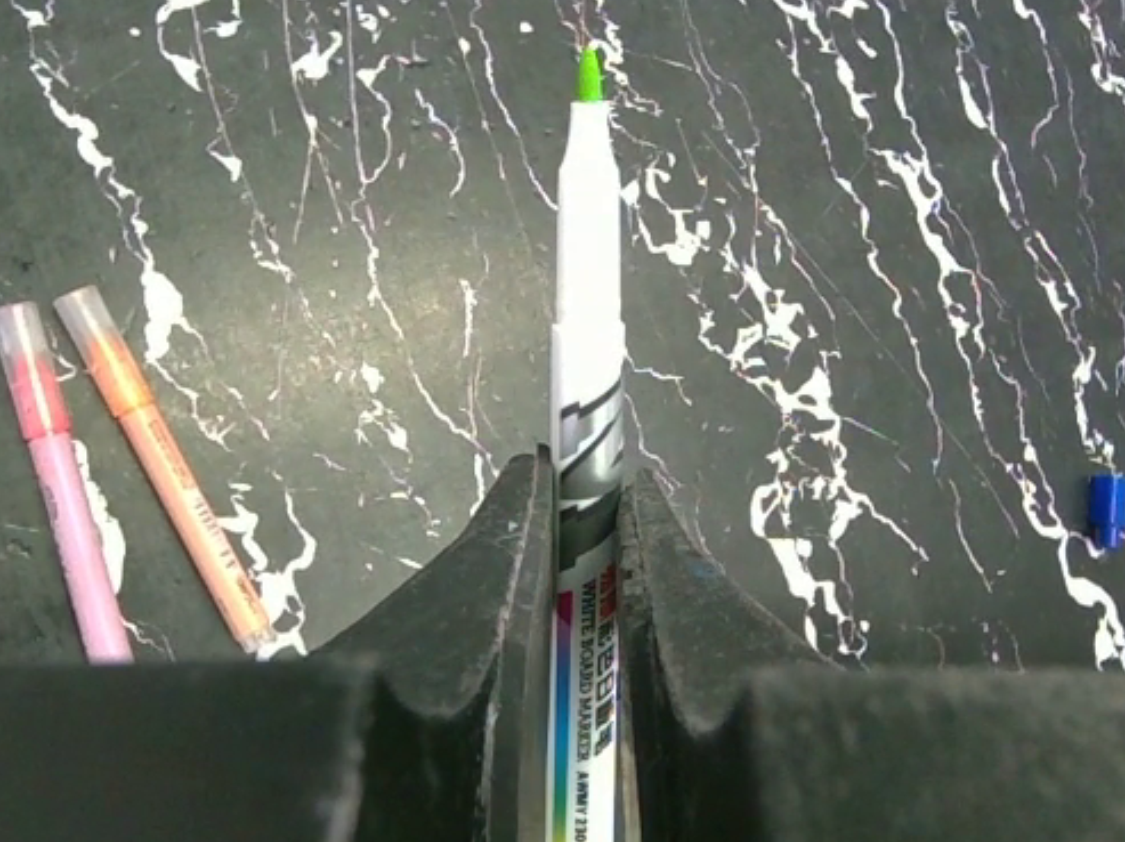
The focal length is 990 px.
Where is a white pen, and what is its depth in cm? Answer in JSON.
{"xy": [585, 336], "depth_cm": 12.9}
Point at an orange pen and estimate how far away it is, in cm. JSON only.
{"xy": [81, 309], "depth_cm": 28.8}
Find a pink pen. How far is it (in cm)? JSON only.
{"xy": [14, 320], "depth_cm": 27.9}
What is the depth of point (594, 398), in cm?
12.9
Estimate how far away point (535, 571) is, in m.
0.098
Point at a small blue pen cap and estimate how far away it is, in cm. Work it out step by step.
Position in the image: (1110, 491)
Edges: (1109, 475), (1109, 551)
Span in the image = 551 - 475 = 76 px
Physical span ≈ 3.5 cm
Distance = focal length × physical span / span in the image = 990 × 3.5 / 76 = 45.6 cm
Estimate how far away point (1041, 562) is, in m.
0.447
